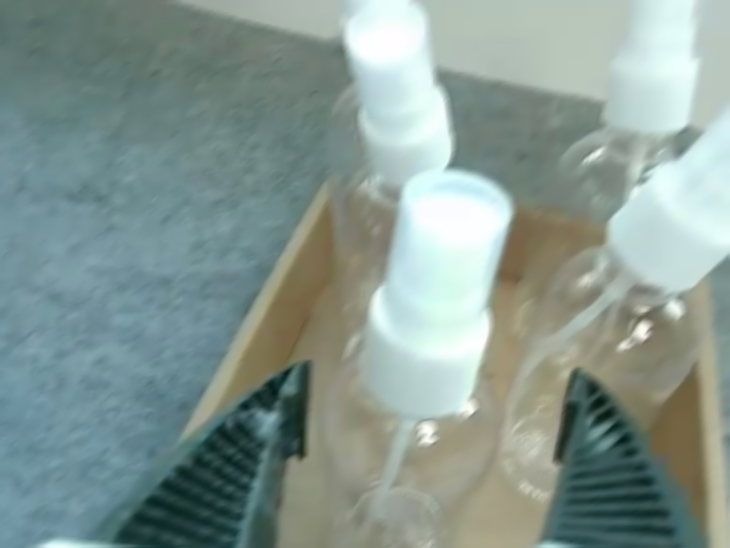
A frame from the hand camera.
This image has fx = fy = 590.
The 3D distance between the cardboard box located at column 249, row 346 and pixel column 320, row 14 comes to 29 cm.
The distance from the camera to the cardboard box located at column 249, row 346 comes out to 20 cm.
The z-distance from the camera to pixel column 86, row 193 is 31 cm.
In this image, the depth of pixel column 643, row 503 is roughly 9 cm.
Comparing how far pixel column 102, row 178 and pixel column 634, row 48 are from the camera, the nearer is pixel column 634, row 48.
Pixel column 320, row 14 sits 41 cm from the camera.
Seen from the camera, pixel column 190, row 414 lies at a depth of 22 cm.
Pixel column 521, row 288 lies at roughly 26 cm from the camera.
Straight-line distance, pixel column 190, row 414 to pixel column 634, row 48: 19 cm.
